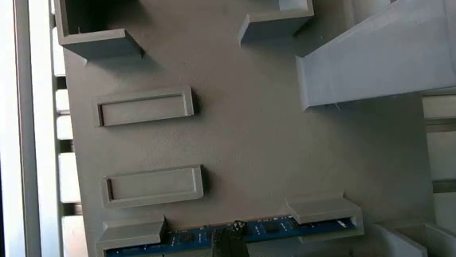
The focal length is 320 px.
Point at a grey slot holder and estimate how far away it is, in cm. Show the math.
Pixel: (173, 184)
Opposite edges: (102, 194), (201, 181)
Apparent size = √((201 − 102)² + (194 − 181)²) = 100 px
Real size ≈ 5.7 cm
Depth = focal length × real size / apparent size = 320 × 5.7 / 100 = 18.2 cm
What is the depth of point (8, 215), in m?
0.20
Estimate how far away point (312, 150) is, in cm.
19.4
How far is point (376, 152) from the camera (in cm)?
19.5
